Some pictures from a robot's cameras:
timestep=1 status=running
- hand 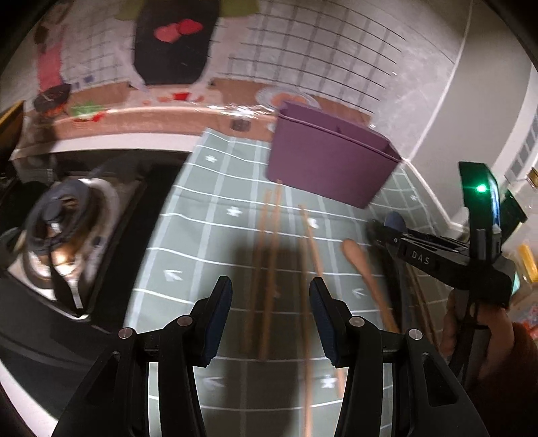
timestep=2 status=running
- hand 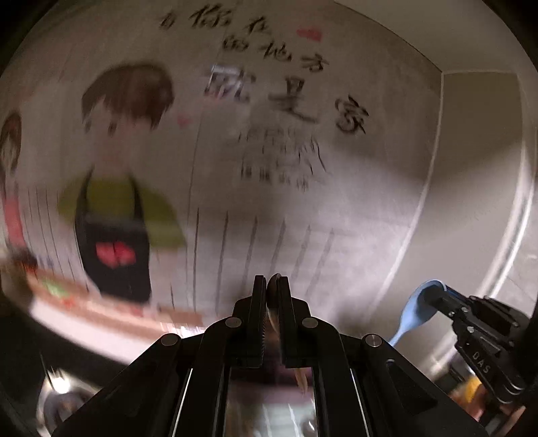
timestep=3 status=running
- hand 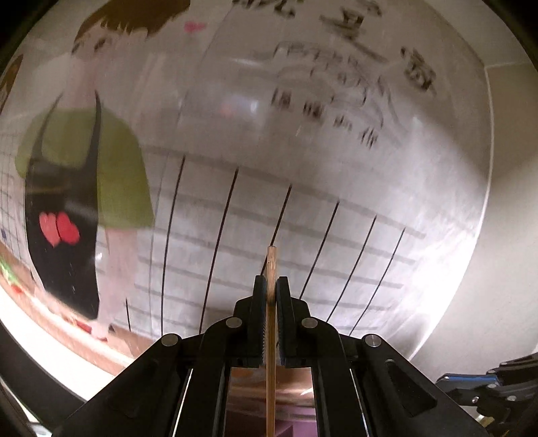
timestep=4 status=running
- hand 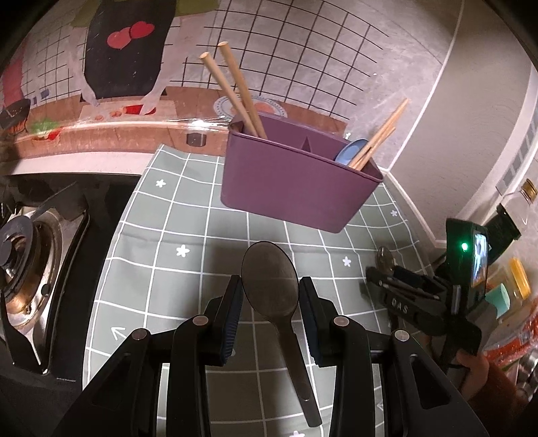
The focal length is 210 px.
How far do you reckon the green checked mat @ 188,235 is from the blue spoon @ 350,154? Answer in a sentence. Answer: The green checked mat @ 188,235 and the blue spoon @ 350,154 are 231 mm apart.
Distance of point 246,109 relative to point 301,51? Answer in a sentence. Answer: As the crow flies, point 301,51 to point 246,109 is 177 mm.
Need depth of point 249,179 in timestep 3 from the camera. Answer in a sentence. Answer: The depth of point 249,179 in timestep 3 is 145 mm.
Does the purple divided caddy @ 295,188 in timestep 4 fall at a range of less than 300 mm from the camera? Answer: Yes
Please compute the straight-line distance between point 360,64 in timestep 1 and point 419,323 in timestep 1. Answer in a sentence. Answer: Point 419,323 in timestep 1 lies at a distance from point 360,64 in timestep 1 of about 415 mm.
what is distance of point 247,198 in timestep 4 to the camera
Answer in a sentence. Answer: Point 247,198 in timestep 4 appears at a camera distance of 251 mm.
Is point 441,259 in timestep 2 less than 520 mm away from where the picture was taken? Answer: Yes
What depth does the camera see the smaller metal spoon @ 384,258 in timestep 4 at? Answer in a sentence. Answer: From where the picture was taken, the smaller metal spoon @ 384,258 in timestep 4 is about 274 mm away.
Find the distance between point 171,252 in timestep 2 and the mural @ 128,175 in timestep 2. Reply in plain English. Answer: Straight-line distance, point 171,252 in timestep 2 to the mural @ 128,175 in timestep 2: 133 mm.
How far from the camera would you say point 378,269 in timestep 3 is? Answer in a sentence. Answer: The z-distance from the camera to point 378,269 in timestep 3 is 180 mm.
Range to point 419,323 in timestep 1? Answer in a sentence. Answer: Looking through the camera, point 419,323 in timestep 1 is about 195 mm away.
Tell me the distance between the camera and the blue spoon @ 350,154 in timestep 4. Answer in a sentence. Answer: Along the camera's viewing axis, the blue spoon @ 350,154 in timestep 4 is 256 mm out.
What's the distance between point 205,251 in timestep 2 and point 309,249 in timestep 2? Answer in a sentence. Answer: Going straight from point 205,251 in timestep 2 to point 309,249 in timestep 2 covers 160 mm.
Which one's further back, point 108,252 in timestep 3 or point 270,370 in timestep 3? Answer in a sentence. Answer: Between point 108,252 in timestep 3 and point 270,370 in timestep 3, the one lying at greater depth is point 108,252 in timestep 3.
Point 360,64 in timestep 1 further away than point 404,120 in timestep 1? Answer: No
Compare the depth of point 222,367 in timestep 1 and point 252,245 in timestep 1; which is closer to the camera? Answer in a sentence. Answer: From the camera's viewpoint, the closer of point 222,367 in timestep 1 and point 252,245 in timestep 1 is point 222,367 in timestep 1.
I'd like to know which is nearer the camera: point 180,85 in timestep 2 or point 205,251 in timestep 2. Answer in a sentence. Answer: Of point 180,85 in timestep 2 and point 205,251 in timestep 2, the shallower in depth is point 180,85 in timestep 2.
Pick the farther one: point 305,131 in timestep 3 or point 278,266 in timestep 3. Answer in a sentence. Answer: Measured from the camera, the farther of point 305,131 in timestep 3 and point 278,266 in timestep 3 is point 278,266 in timestep 3.
